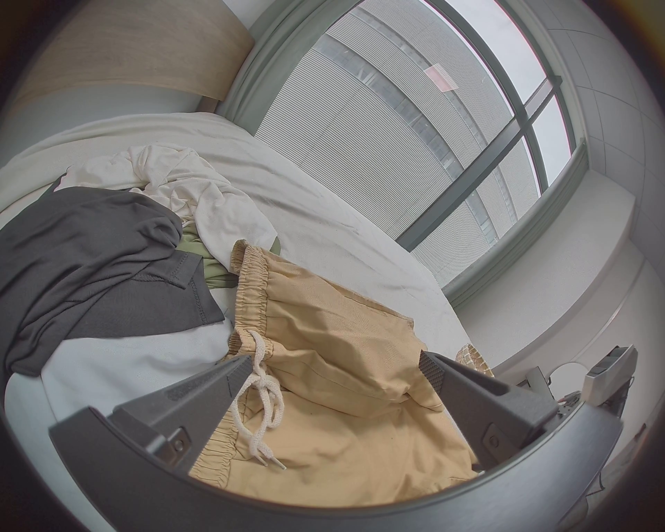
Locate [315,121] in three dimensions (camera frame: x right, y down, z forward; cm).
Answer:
(-10.0, -87.3, 90.0)

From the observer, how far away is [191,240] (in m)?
0.191

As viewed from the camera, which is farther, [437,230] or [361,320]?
[437,230]

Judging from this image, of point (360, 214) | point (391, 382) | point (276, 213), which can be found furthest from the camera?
point (360, 214)

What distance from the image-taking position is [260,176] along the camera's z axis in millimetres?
484

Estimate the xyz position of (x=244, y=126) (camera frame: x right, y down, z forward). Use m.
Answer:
(-0.494, -0.785, 0.791)

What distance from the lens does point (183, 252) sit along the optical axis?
0.168 m

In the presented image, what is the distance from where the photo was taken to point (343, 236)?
1.894 ft

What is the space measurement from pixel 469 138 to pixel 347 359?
165.1 cm

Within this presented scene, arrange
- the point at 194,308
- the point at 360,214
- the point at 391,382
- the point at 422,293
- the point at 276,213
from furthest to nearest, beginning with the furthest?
the point at 360,214, the point at 422,293, the point at 276,213, the point at 391,382, the point at 194,308

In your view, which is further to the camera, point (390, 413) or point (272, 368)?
point (390, 413)

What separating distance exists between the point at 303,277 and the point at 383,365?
0.432 feet

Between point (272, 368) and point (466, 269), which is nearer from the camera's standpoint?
point (272, 368)

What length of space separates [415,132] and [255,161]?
105.9 cm

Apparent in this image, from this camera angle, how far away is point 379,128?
37.09 inches

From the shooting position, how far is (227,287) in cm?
20.8

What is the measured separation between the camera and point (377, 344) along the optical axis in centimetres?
18.3

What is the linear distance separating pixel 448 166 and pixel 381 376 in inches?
59.71

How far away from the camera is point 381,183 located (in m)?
1.173

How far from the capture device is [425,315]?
1.998 ft

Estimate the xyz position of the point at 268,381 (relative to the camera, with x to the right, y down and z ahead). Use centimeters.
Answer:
(-5.4, 10.0, 13.3)

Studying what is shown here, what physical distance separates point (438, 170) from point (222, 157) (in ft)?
4.496

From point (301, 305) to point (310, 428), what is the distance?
0.421 ft
